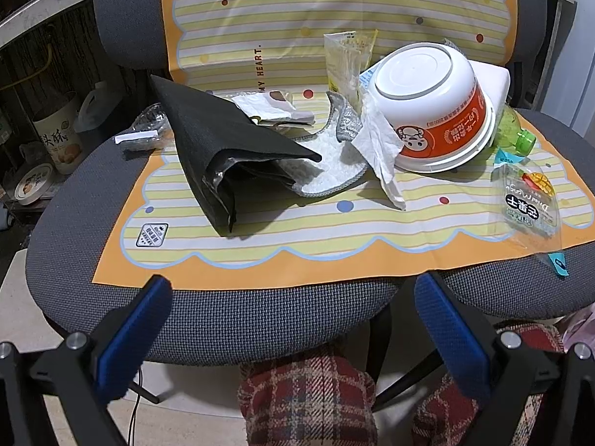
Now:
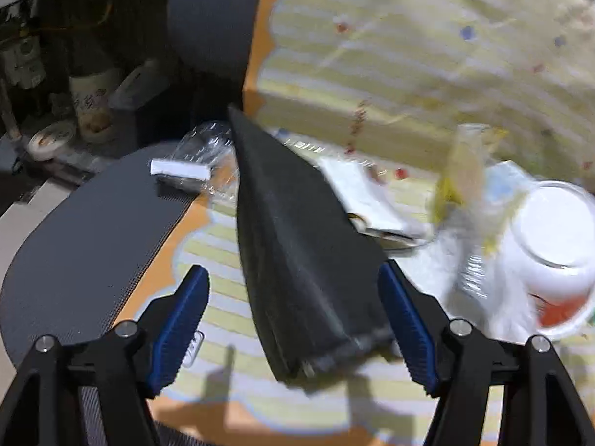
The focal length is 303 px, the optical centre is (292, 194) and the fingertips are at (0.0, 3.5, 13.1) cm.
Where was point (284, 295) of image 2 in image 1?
[188, 149]
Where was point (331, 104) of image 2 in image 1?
[236, 59]
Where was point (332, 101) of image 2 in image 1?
[235, 56]
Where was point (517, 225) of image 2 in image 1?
[376, 82]
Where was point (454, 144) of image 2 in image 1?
[326, 51]
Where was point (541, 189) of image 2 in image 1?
[400, 53]
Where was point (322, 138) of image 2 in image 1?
[239, 87]
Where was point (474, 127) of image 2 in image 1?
[342, 34]
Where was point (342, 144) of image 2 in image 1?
[255, 86]
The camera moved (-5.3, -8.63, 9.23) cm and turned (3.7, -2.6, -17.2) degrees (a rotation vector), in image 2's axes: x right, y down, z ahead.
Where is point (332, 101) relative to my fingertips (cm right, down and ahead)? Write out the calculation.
Match in image 1: (235, 56)
Lens distortion: too large to triangulate
Depth: about 33.9 cm
Right of the camera: about 4.7 cm
Down from the camera: about -10.9 cm
Offset = (right, down, depth) - fingertips = (4.7, -10.9, 33.9) - (0.0, 3.5, 13.1) = (4.7, -14.4, 20.8) cm
Would the fingertips close on that exact spot? no
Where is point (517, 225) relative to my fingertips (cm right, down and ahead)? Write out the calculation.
Match in image 1: (376, 82)
Lens distortion: too large to triangulate
Depth: about 18.9 cm
Right of the camera: about 17.7 cm
Down from the camera: about 2.4 cm
Offset = (right, down, depth) - fingertips = (17.7, 2.4, 18.9) - (0.0, 3.5, 13.1) = (17.7, -1.1, 5.8) cm
Would the fingertips close on that exact spot? no
